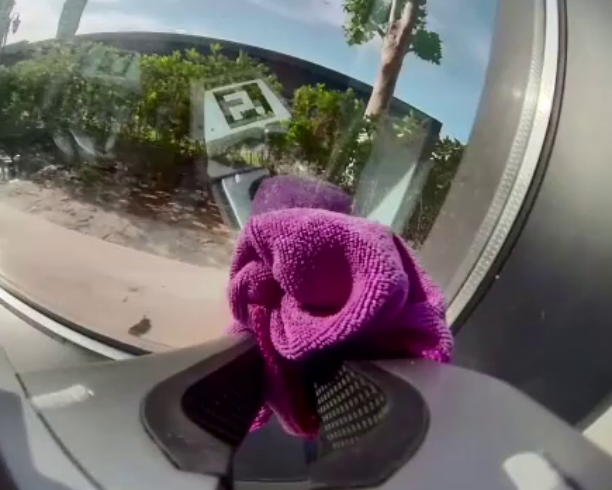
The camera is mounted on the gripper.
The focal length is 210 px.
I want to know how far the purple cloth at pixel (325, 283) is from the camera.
About 3.1 inches.
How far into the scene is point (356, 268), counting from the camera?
About 3.0 inches.
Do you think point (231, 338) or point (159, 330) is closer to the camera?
Point (231, 338).
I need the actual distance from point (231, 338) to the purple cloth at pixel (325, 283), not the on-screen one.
About 2.0 inches.
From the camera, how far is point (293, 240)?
About 3.2 inches.
